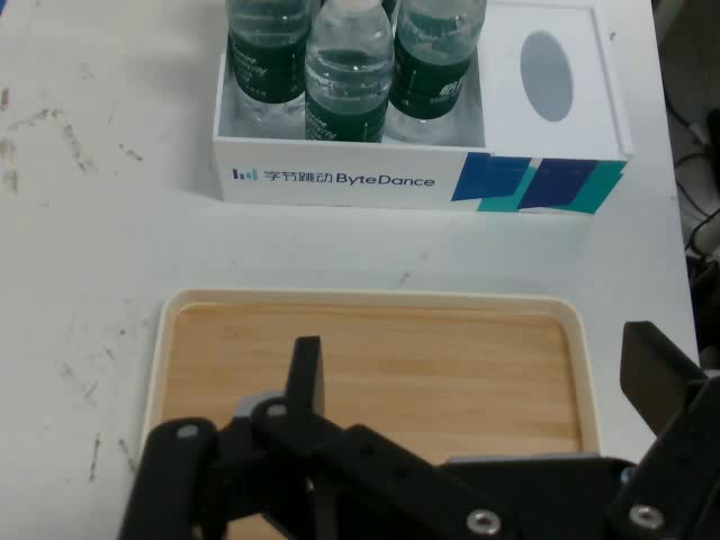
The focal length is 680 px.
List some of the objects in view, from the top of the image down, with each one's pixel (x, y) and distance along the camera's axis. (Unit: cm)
green plastic water bottle: [435, 42]; 46.8 cm
green plastic water bottle: [267, 42]; 47.6 cm
green plastic water bottle: [350, 60]; 42.3 cm
white storage box: [539, 109]; 50.4 cm
wooden tray: [442, 377]; 48.4 cm

